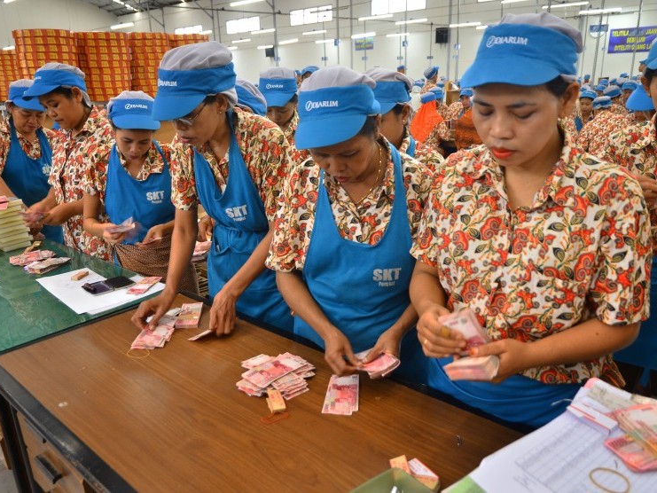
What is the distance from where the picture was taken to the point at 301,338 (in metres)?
1.91

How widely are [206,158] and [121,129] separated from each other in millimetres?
854

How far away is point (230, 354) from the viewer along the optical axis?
183 cm

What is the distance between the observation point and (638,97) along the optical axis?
350 cm

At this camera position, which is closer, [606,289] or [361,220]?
[606,289]

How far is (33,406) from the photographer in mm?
1573

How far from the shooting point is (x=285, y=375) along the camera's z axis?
162cm

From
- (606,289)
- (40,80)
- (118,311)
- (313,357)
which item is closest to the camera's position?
(606,289)

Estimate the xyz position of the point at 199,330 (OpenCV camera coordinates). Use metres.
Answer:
(-0.52, 0.34, 2.04)

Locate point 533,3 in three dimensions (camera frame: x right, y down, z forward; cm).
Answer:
(747, -883, 1795)

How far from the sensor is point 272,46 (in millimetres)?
24881

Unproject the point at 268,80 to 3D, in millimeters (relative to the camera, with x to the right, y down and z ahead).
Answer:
(-532, -1472, 4437)

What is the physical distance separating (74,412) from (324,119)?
117 centimetres

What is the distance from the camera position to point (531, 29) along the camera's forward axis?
45.9 inches

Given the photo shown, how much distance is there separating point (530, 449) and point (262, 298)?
157 centimetres

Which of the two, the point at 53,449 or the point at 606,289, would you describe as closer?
the point at 606,289

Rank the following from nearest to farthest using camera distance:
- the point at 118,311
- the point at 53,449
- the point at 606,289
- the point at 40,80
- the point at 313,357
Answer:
the point at 606,289
the point at 53,449
the point at 313,357
the point at 118,311
the point at 40,80

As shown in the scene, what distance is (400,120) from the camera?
2.95 meters

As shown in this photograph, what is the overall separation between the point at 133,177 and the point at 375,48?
2298cm

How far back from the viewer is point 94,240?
341 cm

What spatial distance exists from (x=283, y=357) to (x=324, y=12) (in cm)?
2250

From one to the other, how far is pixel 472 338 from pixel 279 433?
1.94ft

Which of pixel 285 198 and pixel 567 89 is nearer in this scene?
pixel 567 89
